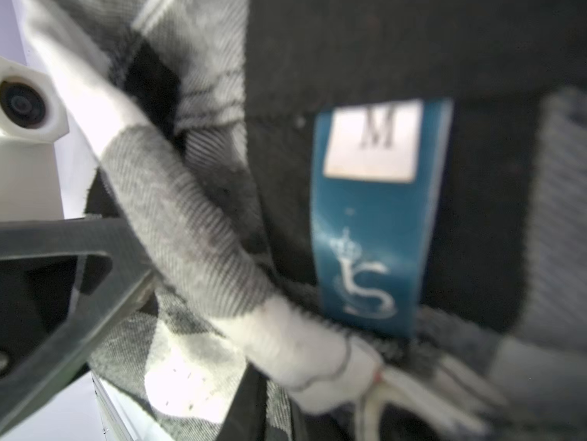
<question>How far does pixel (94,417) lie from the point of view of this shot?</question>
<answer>20.2 in.</answer>
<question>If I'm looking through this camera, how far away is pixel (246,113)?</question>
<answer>2.5 in.</answer>
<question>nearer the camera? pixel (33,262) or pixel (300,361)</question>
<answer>Pixel (300,361).</answer>
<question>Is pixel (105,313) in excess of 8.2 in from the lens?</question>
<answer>No.</answer>
